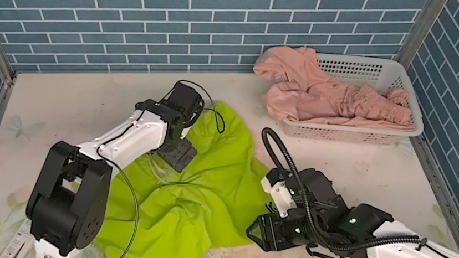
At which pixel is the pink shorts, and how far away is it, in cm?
(295, 88), 110.2 cm
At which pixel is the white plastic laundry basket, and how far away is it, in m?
(387, 74), 1.149 m
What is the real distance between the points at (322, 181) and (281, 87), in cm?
41.8
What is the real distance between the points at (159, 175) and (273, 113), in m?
0.319
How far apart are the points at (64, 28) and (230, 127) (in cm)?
54.7
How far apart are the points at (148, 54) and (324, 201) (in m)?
0.748
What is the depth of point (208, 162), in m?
1.038
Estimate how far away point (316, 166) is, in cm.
104.1
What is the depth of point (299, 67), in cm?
114.4
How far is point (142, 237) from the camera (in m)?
0.855
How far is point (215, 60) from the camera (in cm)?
126.6
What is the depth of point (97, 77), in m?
1.249
